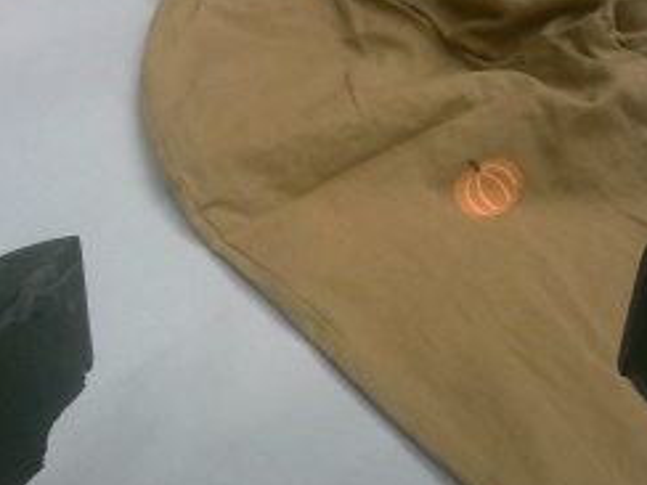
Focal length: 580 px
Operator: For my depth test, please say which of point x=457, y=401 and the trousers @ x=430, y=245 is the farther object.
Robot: the trousers @ x=430, y=245
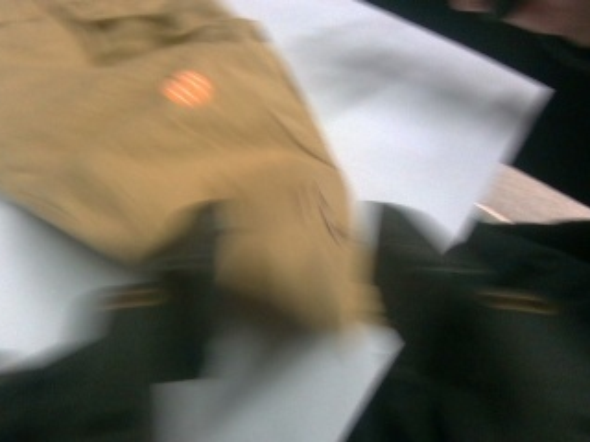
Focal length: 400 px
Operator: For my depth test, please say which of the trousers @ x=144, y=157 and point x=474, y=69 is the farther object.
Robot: point x=474, y=69
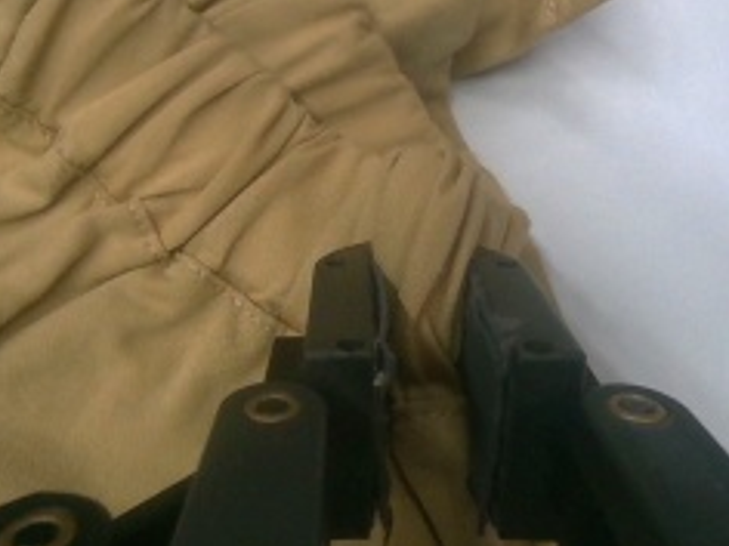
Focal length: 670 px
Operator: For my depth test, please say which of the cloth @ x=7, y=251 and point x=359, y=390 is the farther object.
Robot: the cloth @ x=7, y=251
